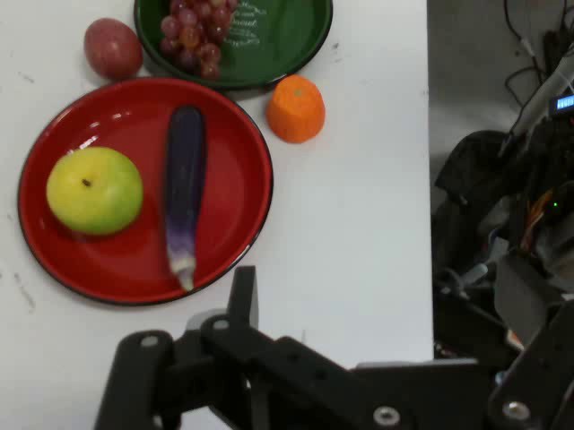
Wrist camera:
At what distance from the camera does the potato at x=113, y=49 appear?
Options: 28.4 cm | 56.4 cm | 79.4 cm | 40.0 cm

56.4 cm

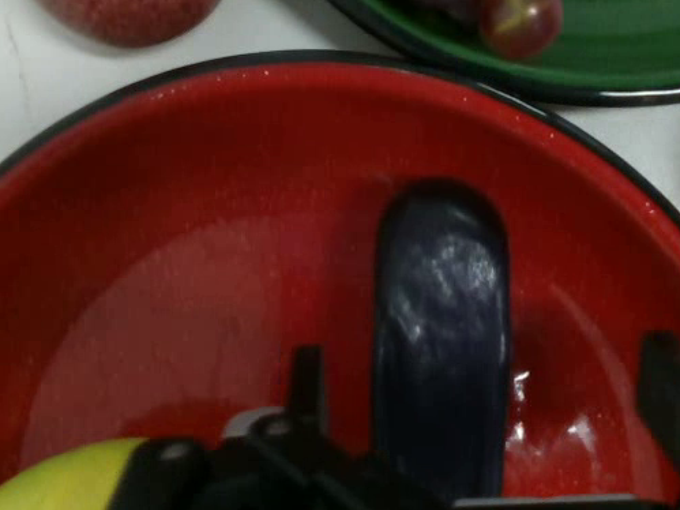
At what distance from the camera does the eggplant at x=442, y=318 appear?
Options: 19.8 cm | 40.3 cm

19.8 cm

